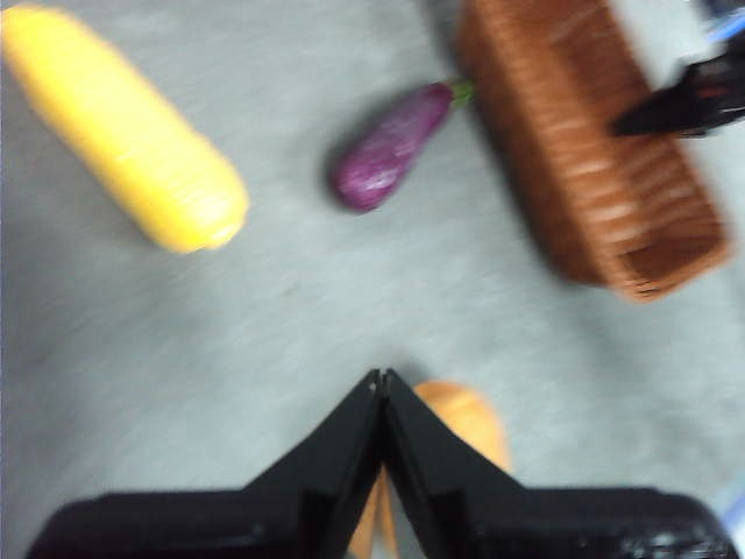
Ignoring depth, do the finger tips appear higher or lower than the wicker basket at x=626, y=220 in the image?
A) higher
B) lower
B
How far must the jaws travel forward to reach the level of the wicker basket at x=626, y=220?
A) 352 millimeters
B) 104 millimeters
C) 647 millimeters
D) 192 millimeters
A
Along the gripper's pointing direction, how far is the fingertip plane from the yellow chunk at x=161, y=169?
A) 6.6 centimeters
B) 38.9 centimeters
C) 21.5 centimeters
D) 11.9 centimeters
D
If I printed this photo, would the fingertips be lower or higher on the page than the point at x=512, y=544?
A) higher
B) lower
A
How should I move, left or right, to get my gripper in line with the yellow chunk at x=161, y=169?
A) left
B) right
A
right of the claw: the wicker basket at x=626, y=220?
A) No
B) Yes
B
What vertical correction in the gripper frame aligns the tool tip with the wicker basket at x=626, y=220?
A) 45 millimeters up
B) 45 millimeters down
B
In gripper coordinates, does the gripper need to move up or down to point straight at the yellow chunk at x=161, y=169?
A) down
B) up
B
